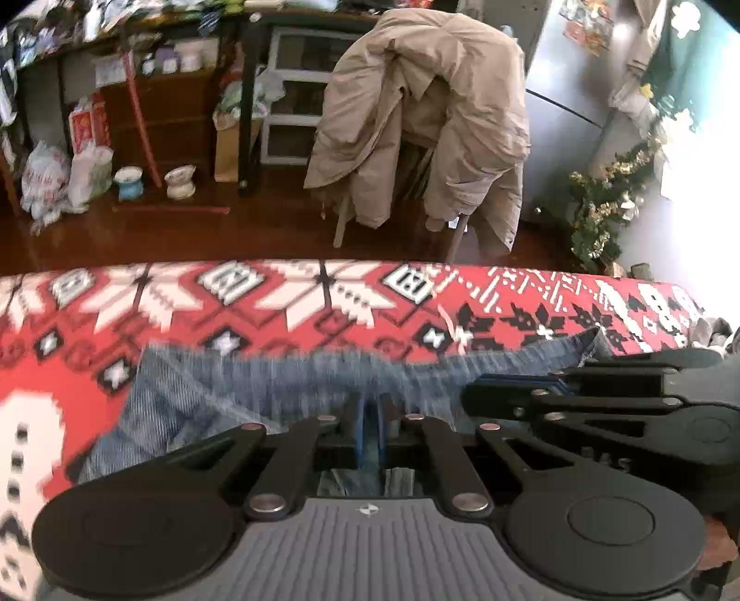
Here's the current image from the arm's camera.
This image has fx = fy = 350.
Between the surface at (208,528) and the surface at (209,241), the one more in the foreground is the surface at (208,528).
The actual distance between the surface at (249,129) and the surface at (536,47) is close to 109.4 cm.
From the lens, the surface at (249,129) is about 100.9 cm away.
From the viewpoint of this photo, the surface at (620,167) is 99.4 cm away.
